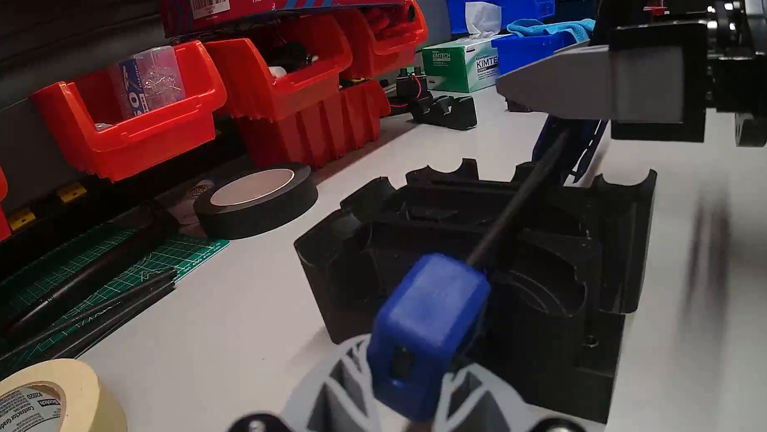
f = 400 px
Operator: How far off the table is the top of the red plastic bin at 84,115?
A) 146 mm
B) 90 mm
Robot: A
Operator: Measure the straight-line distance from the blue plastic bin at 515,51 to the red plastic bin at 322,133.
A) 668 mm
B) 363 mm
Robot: B
